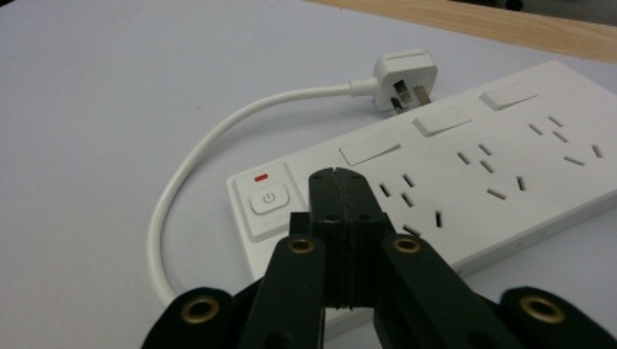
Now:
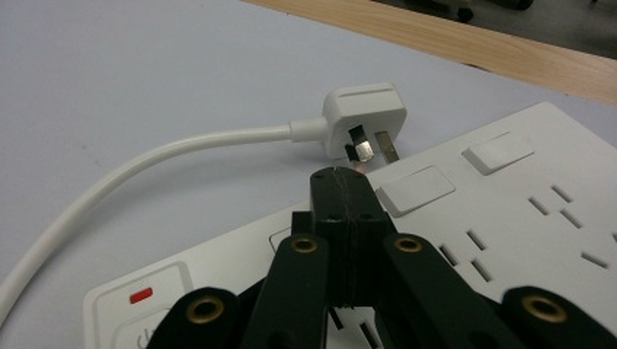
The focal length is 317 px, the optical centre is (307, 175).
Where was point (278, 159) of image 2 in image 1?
[339, 112]
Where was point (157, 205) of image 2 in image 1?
[254, 142]
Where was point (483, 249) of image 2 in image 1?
[490, 155]
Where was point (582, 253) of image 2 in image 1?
[565, 157]
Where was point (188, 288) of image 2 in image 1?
[290, 174]
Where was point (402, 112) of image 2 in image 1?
[434, 69]
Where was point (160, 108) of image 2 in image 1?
[248, 80]
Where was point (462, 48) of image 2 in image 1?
[493, 29]
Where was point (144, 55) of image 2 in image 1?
[231, 44]
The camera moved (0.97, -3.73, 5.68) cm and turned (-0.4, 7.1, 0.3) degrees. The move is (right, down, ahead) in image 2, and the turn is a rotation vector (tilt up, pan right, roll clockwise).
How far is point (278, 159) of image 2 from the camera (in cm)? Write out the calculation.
In image 1: (339, 112)
Lens distortion: small
Without the rotation = (339, 112) rotated by (0.4, -7.1, -0.3) degrees = (299, 110)
Shift in y = 110 - 159 = -49 px
Pixels from centre = 110 - 175 = -65 px
Depth = (focal length * move down - pixels from centre * move ahead) / shift = (317 * (-3.73) - (-65) * 5.68) / (-49) = (-1182.41 - (-369.2)) / (-49) = -813.21 / (-49) = 16.6 cm
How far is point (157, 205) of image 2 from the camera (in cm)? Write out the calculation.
In image 1: (254, 142)
Lens distortion: small
Without the rotation = (254, 142) rotated by (0.4, -7.1, -0.3) degrees = (212, 139)
Shift in y = 139 - 205 = -66 px
Pixels from centre = 139 - 175 = -36 px
Depth = (focal length * move down - pixels from centre * move ahead) / shift = (317 * (-3.73) - (-36) * 5.68) / (-66) = (-1182.41 - (-204.48)) / (-66) = -977.93 / (-66) = 14.8 cm
